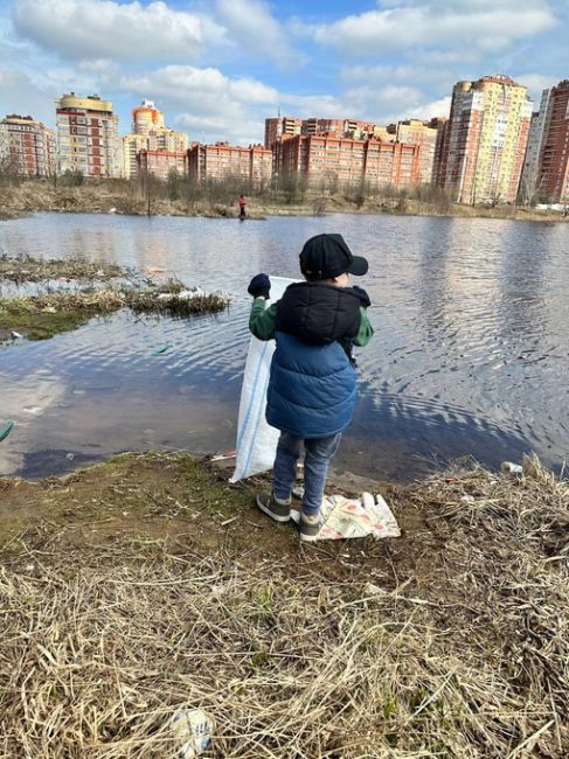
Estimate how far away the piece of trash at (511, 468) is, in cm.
469.7
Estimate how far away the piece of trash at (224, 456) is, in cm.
456.4
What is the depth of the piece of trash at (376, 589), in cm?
266.0
